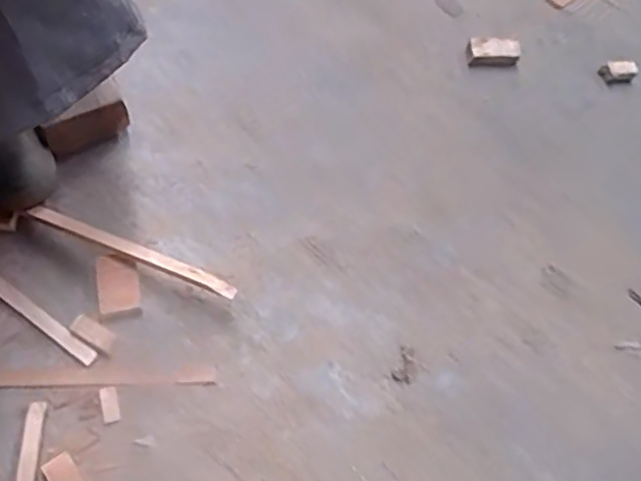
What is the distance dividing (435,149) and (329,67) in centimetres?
17.0

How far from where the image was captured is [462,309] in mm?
758

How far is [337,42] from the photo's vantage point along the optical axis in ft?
2.93

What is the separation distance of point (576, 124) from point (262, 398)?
0.54 metres

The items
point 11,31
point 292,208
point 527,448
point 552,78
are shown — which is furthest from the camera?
point 552,78

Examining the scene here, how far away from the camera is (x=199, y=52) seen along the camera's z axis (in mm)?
861

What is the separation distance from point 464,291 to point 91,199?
0.43 metres

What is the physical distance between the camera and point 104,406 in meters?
0.65

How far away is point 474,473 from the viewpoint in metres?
0.68

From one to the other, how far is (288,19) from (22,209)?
446 mm

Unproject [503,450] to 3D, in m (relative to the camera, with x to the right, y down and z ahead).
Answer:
(0.177, 0.206, 0.696)

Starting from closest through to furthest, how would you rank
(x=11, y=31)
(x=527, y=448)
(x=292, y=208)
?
(x=11, y=31), (x=527, y=448), (x=292, y=208)

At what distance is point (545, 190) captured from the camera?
0.85 metres

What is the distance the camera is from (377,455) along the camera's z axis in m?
0.67

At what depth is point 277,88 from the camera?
85.1 centimetres

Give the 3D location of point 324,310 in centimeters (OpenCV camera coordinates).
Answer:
(0.3, 7.5, 73.3)

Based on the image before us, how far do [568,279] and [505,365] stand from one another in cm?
13.0

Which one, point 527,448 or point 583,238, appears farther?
point 583,238

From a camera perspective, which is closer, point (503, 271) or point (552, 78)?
point (503, 271)

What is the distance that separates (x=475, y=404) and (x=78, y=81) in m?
0.49

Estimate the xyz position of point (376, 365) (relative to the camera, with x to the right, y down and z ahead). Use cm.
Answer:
(5.6, 12.9, 71.5)

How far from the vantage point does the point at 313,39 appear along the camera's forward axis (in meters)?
0.90

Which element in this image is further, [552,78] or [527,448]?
[552,78]
